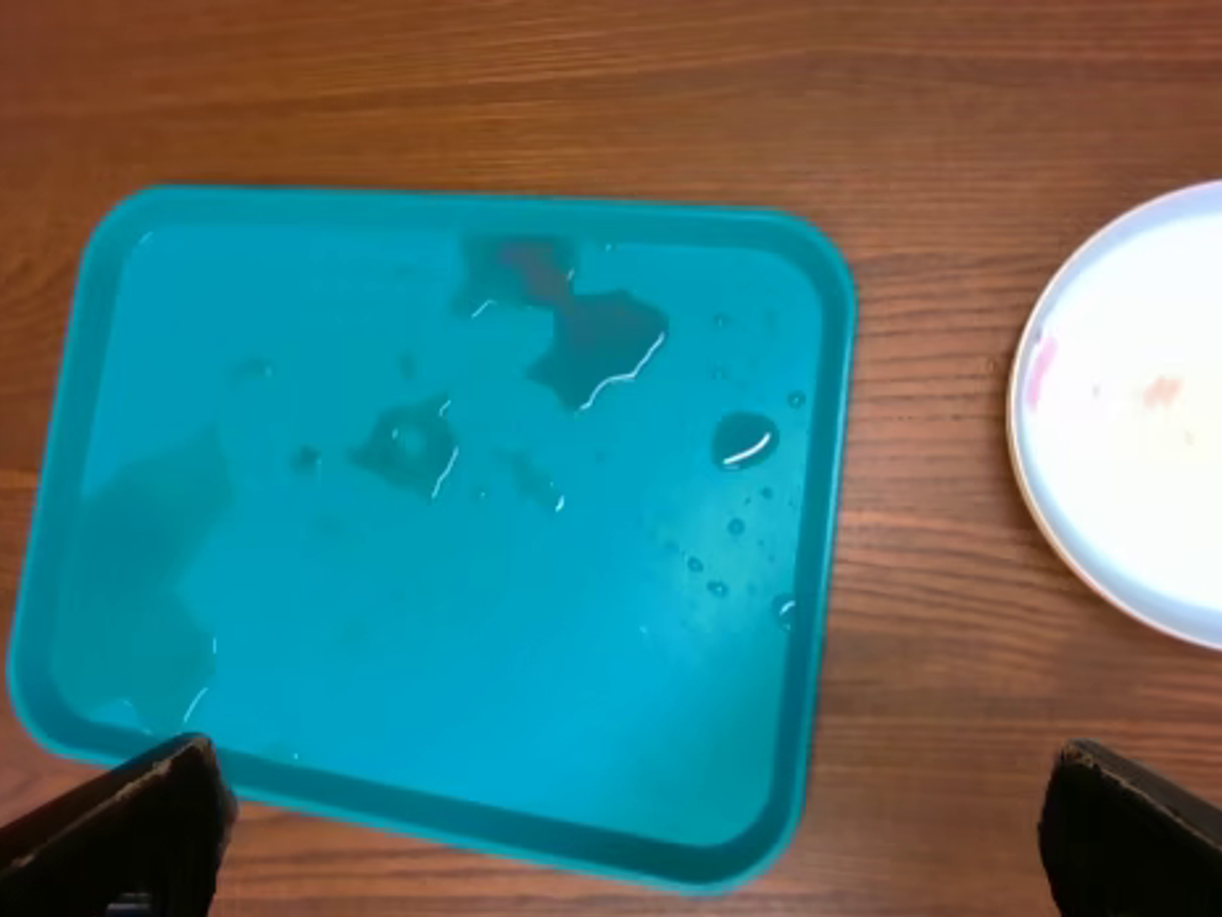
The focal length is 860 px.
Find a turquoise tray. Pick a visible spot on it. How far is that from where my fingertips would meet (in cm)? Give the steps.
Where the fingertips would meet: pixel (627, 785), depth: about 9.5 cm
Turquoise tray: pixel (427, 570), depth: about 41.8 cm
Ahead = object depth - fingertip depth = 41.8 - 9.5 = 32.3 cm
Right of the fingertips: about -9.8 cm
Down from the fingertips: about 1.4 cm
Total distance = sqrt(ahead^2 + right^2 + down^2) = sqrt(32.3^2 + (-9.8)^2 + 1.4^2) = 33.8 cm
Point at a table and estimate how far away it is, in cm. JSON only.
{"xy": [928, 106], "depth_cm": 39.4}
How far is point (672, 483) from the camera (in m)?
0.397
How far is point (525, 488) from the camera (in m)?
0.412
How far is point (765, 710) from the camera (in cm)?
37.8
